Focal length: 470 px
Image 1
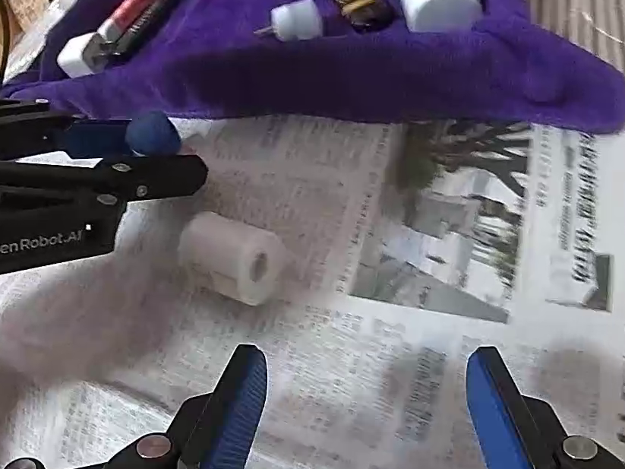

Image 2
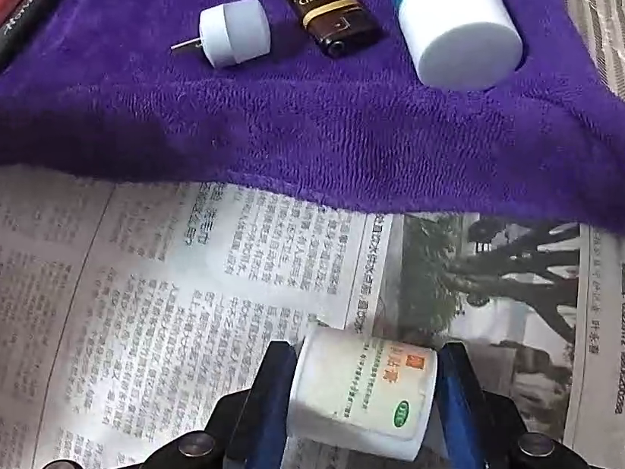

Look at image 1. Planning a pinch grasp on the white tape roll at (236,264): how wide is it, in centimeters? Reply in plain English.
For the white tape roll at (236,264), the width is 2.8 centimeters.
